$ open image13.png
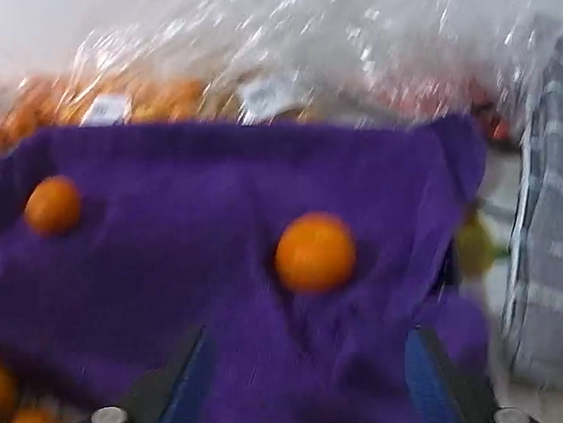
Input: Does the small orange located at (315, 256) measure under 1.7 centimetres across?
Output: nope
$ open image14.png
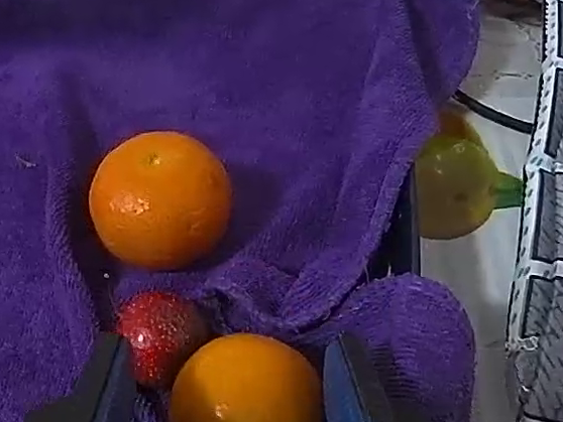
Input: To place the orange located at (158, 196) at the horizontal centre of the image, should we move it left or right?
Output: right
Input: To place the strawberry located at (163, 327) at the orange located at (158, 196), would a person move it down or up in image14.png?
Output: up
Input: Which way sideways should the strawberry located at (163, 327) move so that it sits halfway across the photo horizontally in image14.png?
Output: right
